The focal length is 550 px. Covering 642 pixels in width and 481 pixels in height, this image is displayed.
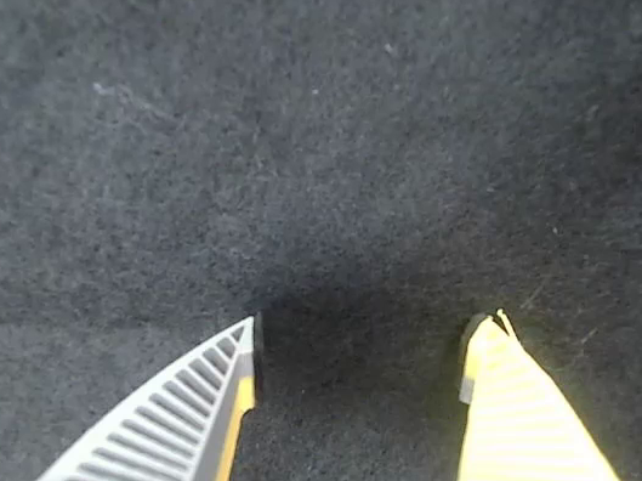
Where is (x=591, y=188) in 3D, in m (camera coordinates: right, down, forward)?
(0.053, -0.010, 0.112)

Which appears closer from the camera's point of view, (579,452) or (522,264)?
(579,452)

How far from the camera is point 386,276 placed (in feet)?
0.384

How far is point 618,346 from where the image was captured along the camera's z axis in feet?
0.415

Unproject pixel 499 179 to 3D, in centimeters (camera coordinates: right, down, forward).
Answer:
(3.5, -1.2, 11.0)

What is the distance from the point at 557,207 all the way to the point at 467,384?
3.9cm

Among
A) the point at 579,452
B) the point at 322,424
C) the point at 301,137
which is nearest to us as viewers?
the point at 579,452

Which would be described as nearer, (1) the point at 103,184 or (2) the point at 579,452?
(2) the point at 579,452

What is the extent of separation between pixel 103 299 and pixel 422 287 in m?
0.068

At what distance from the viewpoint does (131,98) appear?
3.98 inches

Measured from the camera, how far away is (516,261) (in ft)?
0.384

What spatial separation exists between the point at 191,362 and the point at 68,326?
35 millimetres

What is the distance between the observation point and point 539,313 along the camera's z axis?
122 mm

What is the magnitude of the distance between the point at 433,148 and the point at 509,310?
0.132 ft

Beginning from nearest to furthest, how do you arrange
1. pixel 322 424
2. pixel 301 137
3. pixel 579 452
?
pixel 579 452
pixel 301 137
pixel 322 424

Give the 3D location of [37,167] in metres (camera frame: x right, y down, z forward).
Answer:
(-0.055, -0.014, 0.105)

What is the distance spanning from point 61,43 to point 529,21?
0.083 m

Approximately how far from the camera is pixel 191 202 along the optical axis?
10.9 centimetres

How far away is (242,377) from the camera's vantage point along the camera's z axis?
4.13 inches

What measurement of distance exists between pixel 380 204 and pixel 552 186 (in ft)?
0.110

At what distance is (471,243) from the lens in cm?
11.5

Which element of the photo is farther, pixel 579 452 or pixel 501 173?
pixel 501 173

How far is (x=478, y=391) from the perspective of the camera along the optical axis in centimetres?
9.9
